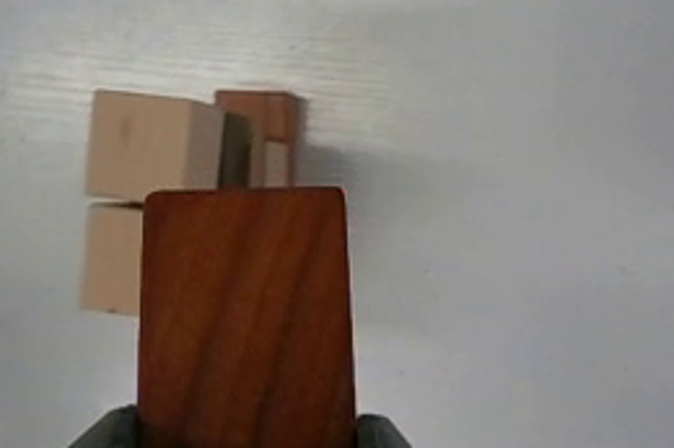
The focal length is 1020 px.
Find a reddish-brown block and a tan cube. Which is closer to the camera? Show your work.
Reddish-brown block: at (244, 330), depth ~ 14.2 cm
Tan cube: at (151, 143), depth ~ 28.0 cm
Compare the depths: 14.2 < 28.0
Closer to the camera: reddish-brown block
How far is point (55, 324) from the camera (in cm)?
42.3
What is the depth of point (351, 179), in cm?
38.7
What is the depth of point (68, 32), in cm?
40.8
